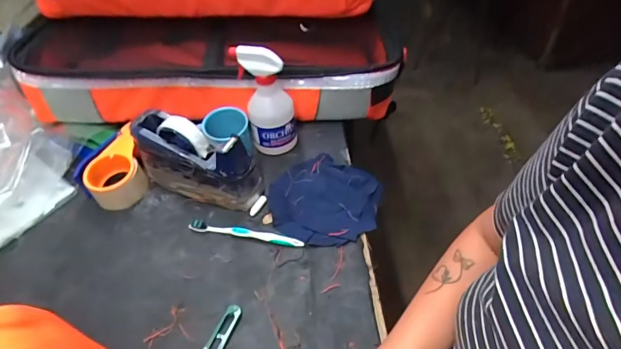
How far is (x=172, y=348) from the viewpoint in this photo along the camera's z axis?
483mm

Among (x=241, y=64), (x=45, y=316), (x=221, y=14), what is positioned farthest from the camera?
(x=221, y=14)

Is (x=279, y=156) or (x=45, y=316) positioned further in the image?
(x=279, y=156)

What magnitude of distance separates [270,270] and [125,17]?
59.1cm

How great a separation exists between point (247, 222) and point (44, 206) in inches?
13.87

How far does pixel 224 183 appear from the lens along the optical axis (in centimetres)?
59.0

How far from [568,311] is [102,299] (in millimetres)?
544

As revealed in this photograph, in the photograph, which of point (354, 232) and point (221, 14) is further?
point (221, 14)

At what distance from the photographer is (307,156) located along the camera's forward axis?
73.0 cm

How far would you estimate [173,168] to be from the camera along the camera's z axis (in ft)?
2.002

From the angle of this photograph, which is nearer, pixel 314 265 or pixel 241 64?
pixel 314 265

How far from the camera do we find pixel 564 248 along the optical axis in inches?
8.61

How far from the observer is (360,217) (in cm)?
59.8

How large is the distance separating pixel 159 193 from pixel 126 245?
107mm

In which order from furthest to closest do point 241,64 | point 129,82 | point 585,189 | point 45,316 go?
point 129,82 → point 241,64 → point 45,316 → point 585,189

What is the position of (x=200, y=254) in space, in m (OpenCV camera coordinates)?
(-0.159, 0.116, 0.574)

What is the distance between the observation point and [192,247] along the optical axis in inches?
22.94

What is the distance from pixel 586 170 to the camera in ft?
0.720

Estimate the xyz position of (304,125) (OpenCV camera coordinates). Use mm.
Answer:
(-12, -93, 747)

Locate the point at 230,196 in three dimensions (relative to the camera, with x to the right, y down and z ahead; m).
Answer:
(-0.123, 0.035, 0.608)

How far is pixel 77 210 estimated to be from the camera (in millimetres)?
643

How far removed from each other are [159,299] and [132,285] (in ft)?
0.161

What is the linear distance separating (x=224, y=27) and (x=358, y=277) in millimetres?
620
